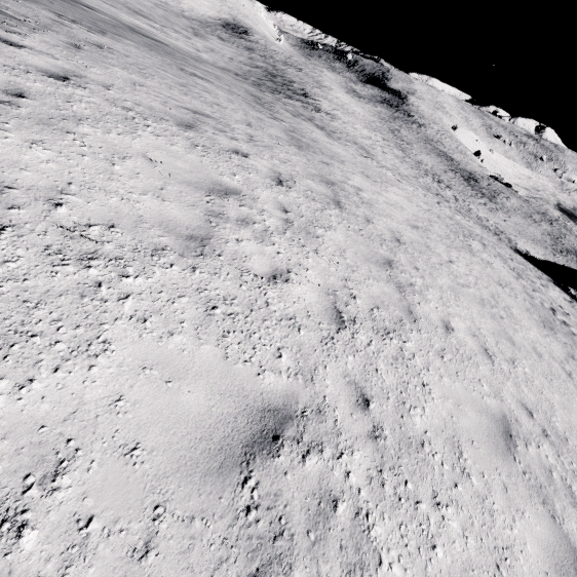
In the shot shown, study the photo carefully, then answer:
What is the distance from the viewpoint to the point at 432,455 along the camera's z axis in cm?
369

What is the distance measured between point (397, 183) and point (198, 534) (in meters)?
22.3

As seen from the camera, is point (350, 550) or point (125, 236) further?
point (125, 236)

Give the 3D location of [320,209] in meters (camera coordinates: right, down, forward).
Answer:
(0.78, -1.86, 7.88)

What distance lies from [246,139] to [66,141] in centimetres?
540

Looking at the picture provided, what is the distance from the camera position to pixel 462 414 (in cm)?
465

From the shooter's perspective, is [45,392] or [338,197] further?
[338,197]

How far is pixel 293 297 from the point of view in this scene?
4.56 metres

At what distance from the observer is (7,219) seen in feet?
9.79

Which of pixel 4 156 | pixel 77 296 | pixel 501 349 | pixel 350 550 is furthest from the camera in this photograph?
pixel 501 349

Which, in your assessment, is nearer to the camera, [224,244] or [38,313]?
[38,313]

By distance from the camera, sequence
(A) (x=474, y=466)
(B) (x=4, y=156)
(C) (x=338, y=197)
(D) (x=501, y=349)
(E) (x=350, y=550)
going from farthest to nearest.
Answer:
(C) (x=338, y=197)
(D) (x=501, y=349)
(A) (x=474, y=466)
(B) (x=4, y=156)
(E) (x=350, y=550)

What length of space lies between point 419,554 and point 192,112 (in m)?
9.11

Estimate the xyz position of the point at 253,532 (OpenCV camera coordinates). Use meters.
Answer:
(-0.24, 1.68, 2.20)

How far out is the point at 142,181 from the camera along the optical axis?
453cm

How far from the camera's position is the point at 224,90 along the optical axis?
13.5m

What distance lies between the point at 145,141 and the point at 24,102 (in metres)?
1.51

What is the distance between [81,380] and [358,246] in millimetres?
6253

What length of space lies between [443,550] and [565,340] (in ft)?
41.4

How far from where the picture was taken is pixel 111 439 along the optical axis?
217 cm

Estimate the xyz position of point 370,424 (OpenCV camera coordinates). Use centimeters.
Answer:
(90, 149, 353)

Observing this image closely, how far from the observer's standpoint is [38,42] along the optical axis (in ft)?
20.7

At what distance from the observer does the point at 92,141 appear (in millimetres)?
4589
